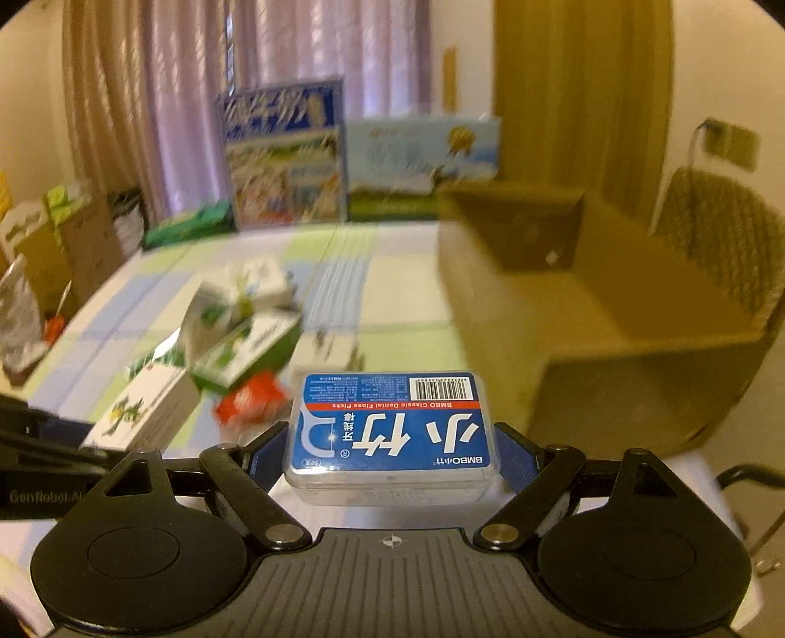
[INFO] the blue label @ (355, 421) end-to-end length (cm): 6.7
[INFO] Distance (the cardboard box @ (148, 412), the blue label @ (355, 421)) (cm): 13.8
